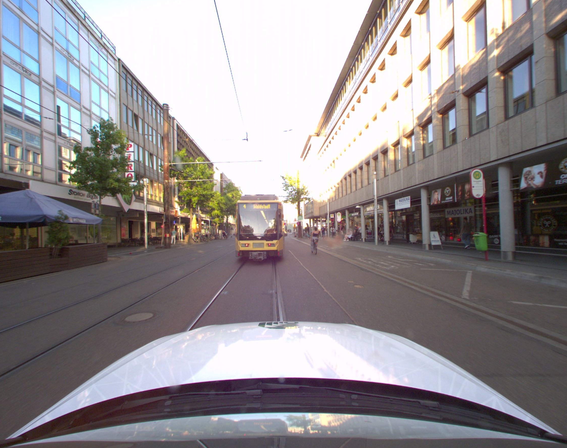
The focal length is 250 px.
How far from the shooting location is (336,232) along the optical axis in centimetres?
3539

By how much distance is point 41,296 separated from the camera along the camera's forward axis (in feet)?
19.7

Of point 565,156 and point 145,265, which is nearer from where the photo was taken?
point 565,156

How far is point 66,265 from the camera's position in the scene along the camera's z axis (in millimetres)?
9922

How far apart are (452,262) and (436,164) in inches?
244

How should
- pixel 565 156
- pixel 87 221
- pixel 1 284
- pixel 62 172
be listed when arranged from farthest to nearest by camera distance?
1. pixel 62 172
2. pixel 87 221
3. pixel 565 156
4. pixel 1 284

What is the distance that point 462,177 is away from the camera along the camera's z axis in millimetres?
12903

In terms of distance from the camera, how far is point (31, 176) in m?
14.0

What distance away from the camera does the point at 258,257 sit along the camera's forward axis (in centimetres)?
1041

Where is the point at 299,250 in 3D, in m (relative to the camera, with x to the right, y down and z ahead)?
(1.22, 1.99, 18.82)

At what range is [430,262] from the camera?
1056cm

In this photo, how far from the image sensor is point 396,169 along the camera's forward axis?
18496 millimetres

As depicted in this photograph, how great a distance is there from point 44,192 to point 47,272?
5161mm

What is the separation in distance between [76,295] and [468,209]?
19.9 m

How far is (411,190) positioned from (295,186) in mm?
26852

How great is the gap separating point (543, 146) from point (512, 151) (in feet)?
3.40

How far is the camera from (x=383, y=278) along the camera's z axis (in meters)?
7.85

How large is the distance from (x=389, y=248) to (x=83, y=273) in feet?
51.8

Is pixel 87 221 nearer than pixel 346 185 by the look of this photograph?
Yes

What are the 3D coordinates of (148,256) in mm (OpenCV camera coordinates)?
(-8618, 2027, 15314)

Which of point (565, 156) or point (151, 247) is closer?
point (565, 156)

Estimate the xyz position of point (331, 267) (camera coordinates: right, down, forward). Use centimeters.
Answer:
(194, 177, 1018)

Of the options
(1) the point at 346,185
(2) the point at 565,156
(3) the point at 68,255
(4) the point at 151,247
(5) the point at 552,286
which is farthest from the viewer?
(1) the point at 346,185
